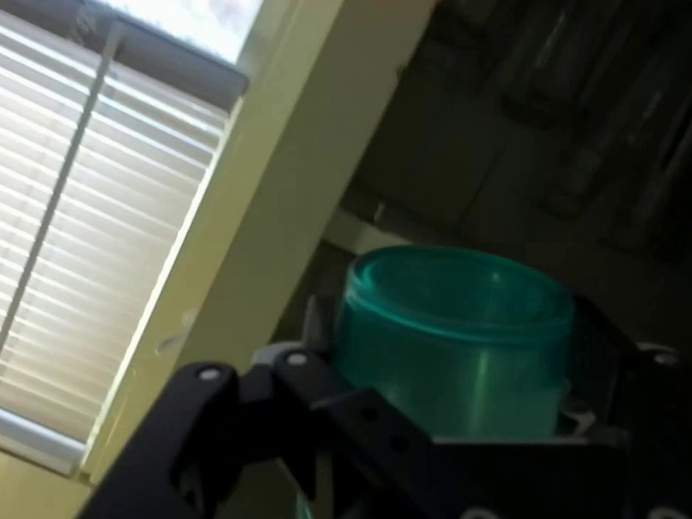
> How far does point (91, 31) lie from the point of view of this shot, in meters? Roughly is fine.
0.57 m.
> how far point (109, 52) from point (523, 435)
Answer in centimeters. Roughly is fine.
59 cm.
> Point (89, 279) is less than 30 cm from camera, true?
No.
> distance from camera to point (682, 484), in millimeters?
75 mm.
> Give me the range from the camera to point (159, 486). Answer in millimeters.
82 mm.
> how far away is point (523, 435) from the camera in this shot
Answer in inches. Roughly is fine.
6 in.
